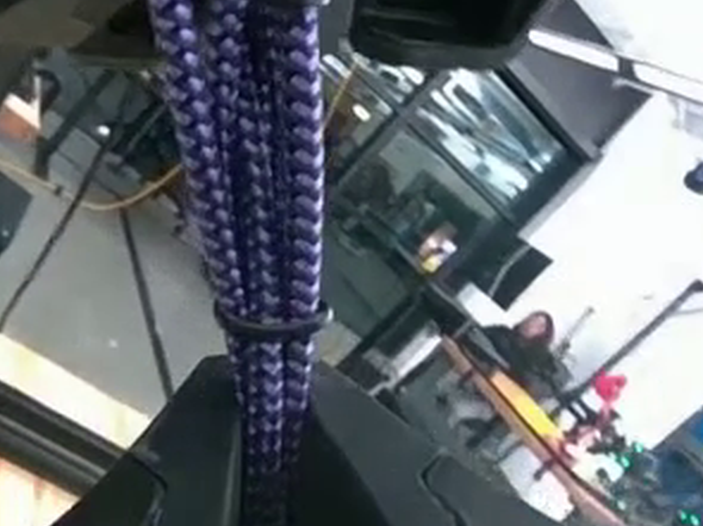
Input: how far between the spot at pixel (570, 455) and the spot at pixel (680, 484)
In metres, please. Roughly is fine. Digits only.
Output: 0.7
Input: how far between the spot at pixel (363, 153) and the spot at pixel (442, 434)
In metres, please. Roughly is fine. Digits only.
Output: 2.1
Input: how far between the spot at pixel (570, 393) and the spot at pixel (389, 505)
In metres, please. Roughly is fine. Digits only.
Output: 3.9
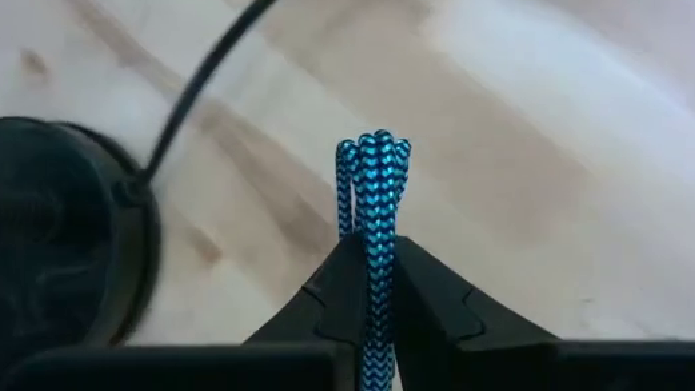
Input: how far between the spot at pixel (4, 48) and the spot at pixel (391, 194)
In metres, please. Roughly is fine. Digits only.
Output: 0.3
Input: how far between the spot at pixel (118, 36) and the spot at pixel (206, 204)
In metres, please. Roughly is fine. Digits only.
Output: 0.1
